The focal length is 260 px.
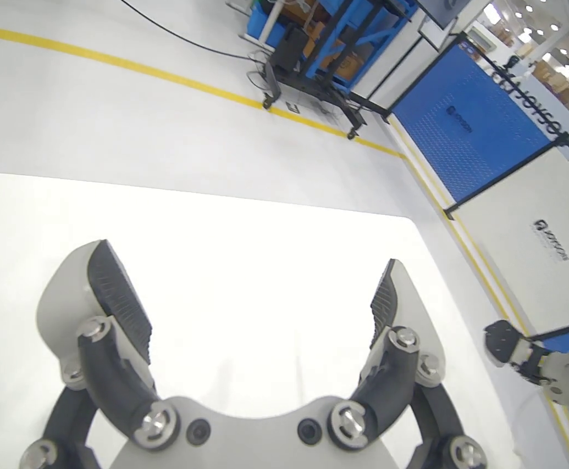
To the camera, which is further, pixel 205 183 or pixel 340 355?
pixel 205 183

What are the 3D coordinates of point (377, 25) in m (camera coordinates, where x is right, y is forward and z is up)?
(0.822, 2.386, 1.838)

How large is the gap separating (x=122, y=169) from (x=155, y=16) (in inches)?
62.18

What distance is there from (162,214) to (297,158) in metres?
1.619

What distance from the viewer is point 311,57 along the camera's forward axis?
2155mm

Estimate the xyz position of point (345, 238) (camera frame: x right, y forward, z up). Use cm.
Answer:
(11.5, 51.0, -0.8)

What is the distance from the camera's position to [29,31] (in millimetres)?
1167

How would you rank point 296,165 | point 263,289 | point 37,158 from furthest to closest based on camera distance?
point 296,165
point 37,158
point 263,289

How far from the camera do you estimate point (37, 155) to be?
0.902 m

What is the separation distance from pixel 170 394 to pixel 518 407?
253.5 cm

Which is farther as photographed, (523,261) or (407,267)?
(523,261)

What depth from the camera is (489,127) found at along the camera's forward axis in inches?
103.05

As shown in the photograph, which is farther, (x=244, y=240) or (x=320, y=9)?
(x=320, y=9)

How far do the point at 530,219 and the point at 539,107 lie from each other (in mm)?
971

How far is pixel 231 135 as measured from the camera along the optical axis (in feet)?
5.218

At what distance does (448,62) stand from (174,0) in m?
2.722

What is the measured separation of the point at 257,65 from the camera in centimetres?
229.5

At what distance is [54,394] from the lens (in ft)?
0.610

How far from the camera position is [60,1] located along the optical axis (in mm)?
1402

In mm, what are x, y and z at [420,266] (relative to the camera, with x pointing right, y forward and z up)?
(309, 616, -74)

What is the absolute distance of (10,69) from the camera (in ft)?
3.304

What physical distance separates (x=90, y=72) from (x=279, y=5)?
1.824 meters

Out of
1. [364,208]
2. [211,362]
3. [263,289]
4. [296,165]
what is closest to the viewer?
[211,362]
